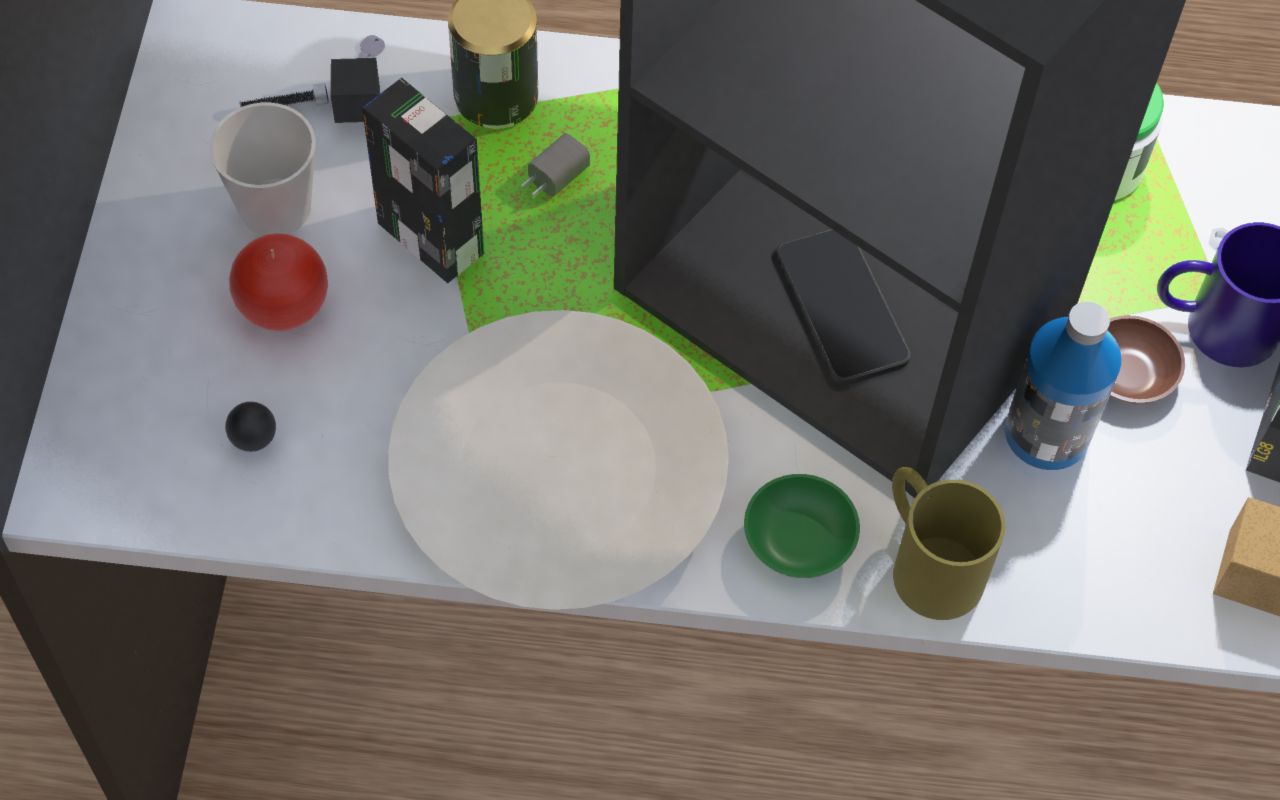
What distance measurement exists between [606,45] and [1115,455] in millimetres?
581

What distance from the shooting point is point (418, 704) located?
2527mm

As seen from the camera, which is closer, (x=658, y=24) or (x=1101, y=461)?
(x=658, y=24)

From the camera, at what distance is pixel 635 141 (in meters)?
1.700

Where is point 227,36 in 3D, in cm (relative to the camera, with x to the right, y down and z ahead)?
(-36.6, -32.3, 200.2)

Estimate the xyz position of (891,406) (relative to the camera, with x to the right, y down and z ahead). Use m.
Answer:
(0.202, 0.005, 1.815)

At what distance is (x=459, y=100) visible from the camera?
1.943 metres

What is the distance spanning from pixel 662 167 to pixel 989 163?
0.288m

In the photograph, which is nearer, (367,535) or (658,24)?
(658,24)

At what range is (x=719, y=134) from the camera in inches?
63.47

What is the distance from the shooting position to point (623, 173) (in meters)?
1.728

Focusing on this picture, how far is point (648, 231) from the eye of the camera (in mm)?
1834

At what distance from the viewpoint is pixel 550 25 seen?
3.016 metres

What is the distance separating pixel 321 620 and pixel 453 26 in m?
0.924

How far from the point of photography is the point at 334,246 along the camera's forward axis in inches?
74.53

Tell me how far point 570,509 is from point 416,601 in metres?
0.858

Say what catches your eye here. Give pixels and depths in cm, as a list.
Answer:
- key (371, 46): 199.6 cm
- mug (1227, 309): 179.7 cm

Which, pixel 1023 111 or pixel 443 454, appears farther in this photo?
pixel 443 454
